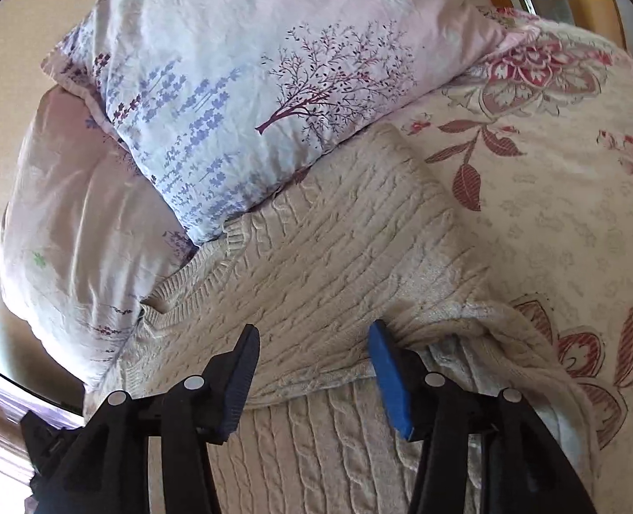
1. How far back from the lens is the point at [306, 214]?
Its depth is about 0.204 m.
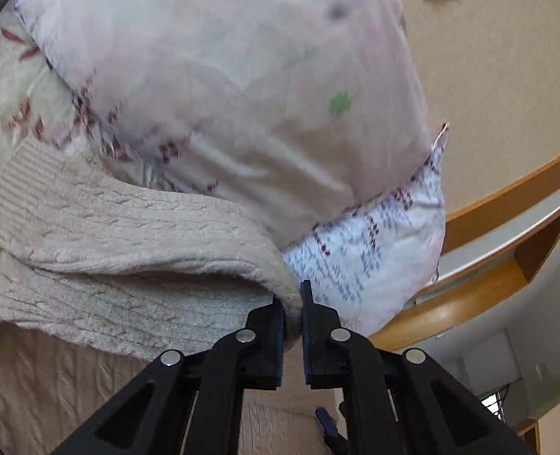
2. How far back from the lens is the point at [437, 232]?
Its depth is about 0.459 m.
